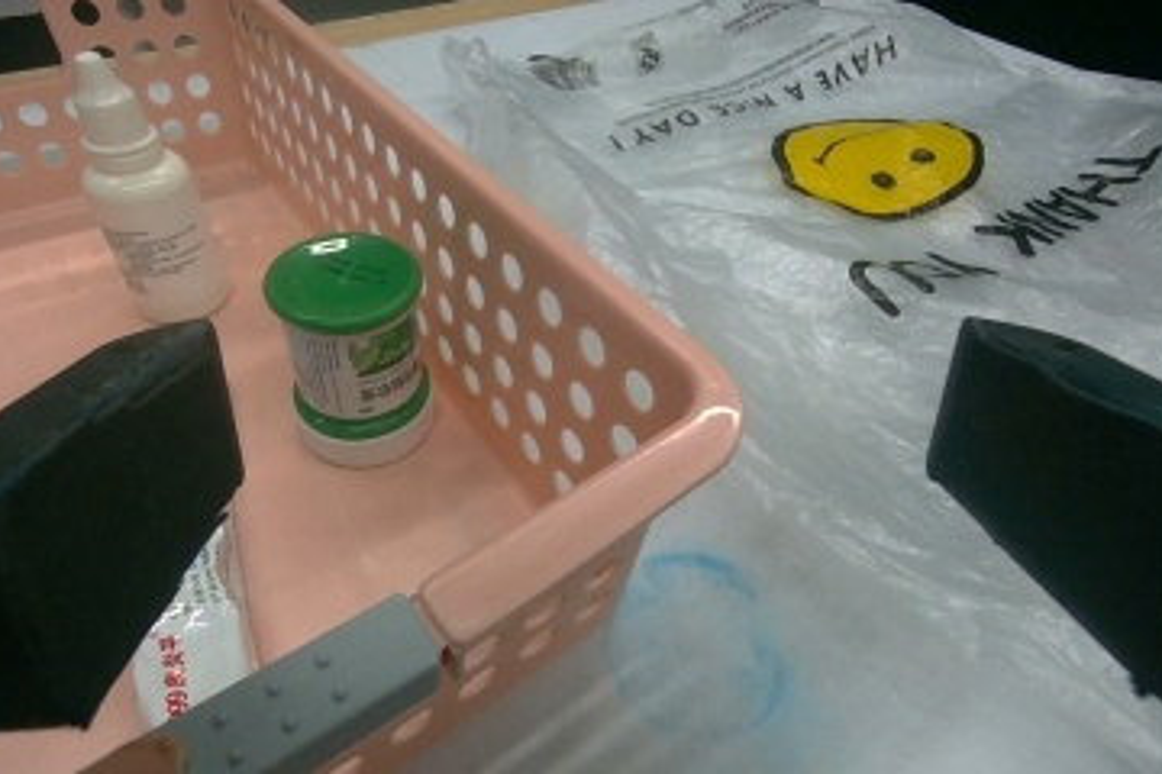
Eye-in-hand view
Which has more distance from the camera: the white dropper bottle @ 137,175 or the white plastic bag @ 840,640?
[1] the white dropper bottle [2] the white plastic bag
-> 1
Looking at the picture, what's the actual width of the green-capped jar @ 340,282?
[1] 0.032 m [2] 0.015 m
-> 1
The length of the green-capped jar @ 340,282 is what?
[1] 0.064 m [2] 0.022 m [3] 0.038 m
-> 1
